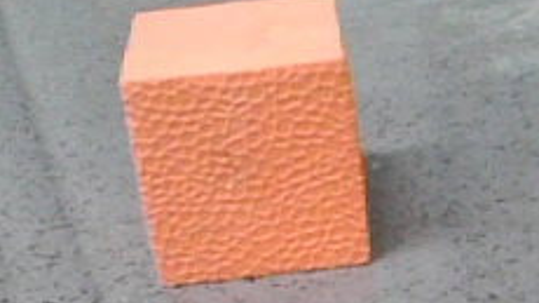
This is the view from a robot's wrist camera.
will need to grip the orange cube, how wide is it
Answer: approx. 2.3 in
How long is it, the orange cube?
Answer: approx. 3.3 in
What depth does the camera see the orange cube at?
Answer: approx. 11.8 in
